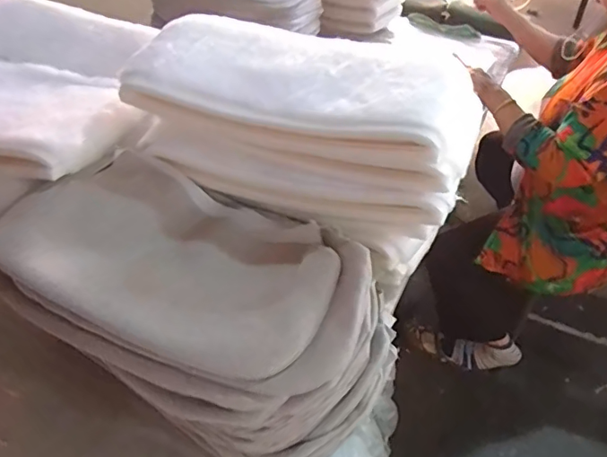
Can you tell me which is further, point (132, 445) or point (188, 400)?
point (132, 445)

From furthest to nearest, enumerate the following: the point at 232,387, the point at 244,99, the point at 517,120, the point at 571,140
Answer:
the point at 517,120, the point at 571,140, the point at 244,99, the point at 232,387

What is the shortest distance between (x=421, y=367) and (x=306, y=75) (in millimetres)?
1107

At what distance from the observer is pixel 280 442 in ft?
2.013

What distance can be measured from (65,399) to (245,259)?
30.3 centimetres

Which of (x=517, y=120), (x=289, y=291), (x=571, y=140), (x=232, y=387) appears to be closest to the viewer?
(x=232, y=387)

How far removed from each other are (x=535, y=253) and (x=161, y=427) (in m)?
0.914

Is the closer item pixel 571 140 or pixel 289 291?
pixel 289 291

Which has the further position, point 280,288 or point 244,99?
point 244,99

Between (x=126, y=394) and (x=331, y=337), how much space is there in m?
0.324

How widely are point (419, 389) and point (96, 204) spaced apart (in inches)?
44.64

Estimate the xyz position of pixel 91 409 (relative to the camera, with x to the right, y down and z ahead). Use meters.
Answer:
(-0.276, 0.237, 0.716)

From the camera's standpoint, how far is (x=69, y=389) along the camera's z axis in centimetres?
74.0

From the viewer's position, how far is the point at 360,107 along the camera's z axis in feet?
2.083

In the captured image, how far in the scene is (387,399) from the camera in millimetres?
1340

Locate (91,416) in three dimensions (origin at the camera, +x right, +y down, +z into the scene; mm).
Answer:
(-272, 242, 708)

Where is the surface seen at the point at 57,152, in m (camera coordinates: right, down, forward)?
(-0.324, -0.103, 0.716)

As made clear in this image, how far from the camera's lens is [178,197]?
770 millimetres

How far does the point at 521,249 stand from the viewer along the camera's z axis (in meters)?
1.208

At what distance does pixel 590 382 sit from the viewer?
1.484 m

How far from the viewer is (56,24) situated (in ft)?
3.350

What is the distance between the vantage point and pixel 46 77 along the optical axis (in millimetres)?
906

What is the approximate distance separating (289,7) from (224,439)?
1.028 m
